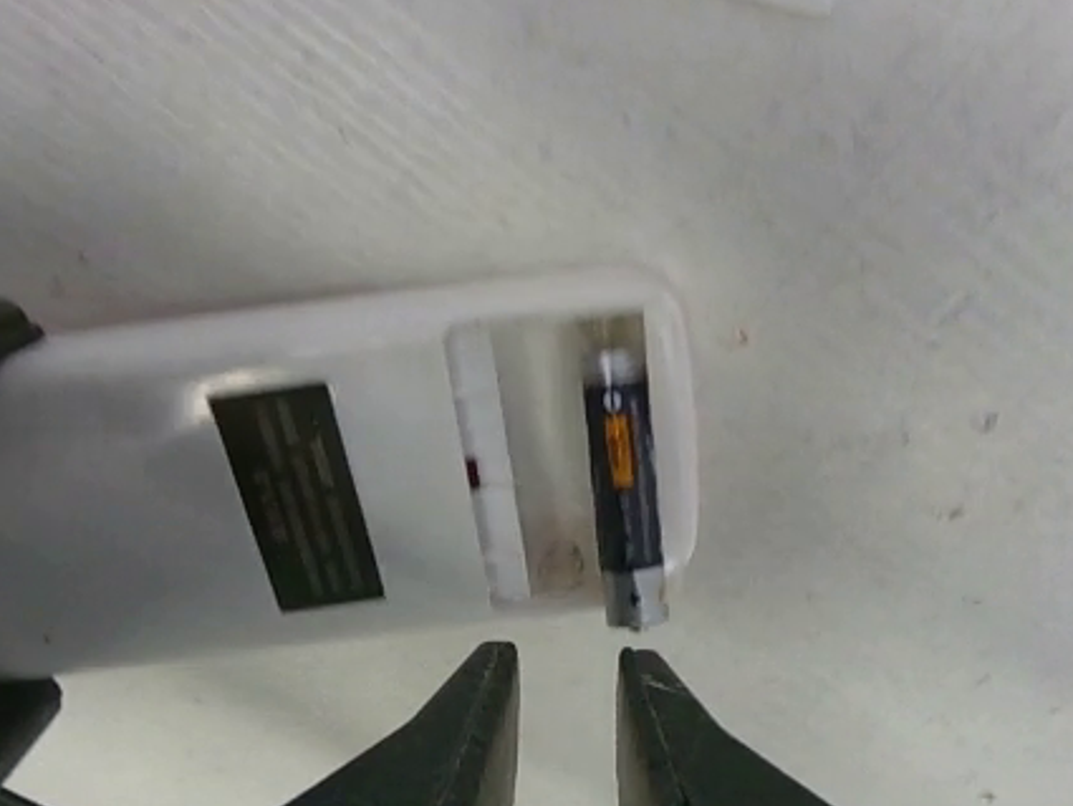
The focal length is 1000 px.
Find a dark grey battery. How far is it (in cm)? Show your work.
Position in the image: (614, 382)
Endpoints: (612, 342), (636, 629)
Span in the image = √((636 - 612)² + (629 - 342)²) = 288 px
Actual span ≈ 4.5 cm
Depth = focal length × actual span / span in the image = 1000 × 4.5 / 288 = 15.6 cm
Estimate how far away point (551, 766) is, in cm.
21.4
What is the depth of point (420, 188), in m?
0.146
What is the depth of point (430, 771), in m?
0.093
